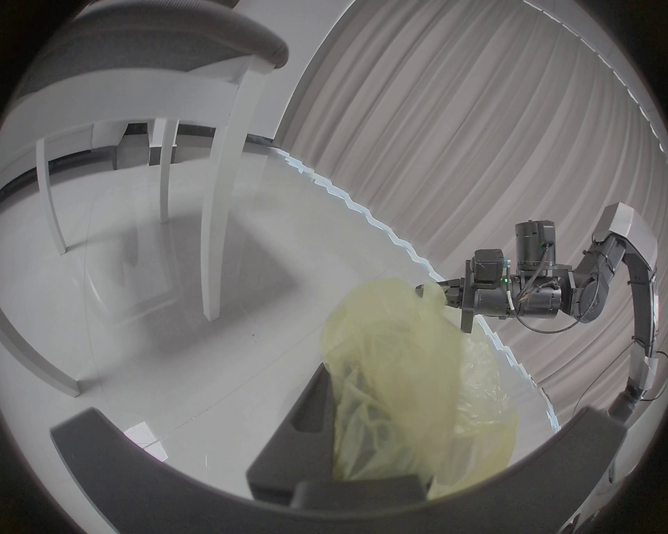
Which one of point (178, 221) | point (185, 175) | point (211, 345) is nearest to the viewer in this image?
point (211, 345)

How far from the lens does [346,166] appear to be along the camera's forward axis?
1.316 m

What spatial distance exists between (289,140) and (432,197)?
1.456 meters

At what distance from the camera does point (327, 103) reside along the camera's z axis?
3.989ft

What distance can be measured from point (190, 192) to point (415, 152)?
1.307m

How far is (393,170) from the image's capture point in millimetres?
1185

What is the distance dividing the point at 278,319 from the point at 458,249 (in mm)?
1178

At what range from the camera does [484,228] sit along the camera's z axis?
0.927 metres

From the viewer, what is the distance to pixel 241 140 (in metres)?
0.141

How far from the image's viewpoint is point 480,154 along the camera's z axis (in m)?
0.823

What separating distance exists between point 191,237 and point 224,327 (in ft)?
0.988

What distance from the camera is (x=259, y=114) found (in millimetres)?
1296

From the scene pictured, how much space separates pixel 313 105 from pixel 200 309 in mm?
1854

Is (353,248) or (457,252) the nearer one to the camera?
(353,248)

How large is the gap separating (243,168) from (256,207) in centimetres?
49.5

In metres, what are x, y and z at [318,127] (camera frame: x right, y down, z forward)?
(-0.160, -1.253, 1.335)

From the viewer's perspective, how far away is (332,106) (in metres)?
1.196

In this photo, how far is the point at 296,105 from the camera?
1.375 m

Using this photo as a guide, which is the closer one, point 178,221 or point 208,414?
point 208,414

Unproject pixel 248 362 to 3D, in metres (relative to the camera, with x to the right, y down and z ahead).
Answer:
(-0.171, 0.182, 0.305)

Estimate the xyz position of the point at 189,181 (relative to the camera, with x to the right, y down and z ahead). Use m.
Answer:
(-0.641, -0.380, 0.595)

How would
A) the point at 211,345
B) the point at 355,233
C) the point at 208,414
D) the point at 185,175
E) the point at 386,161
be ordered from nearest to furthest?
the point at 208,414 → the point at 211,345 → the point at 185,175 → the point at 355,233 → the point at 386,161

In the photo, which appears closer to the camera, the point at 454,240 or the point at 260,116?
the point at 454,240
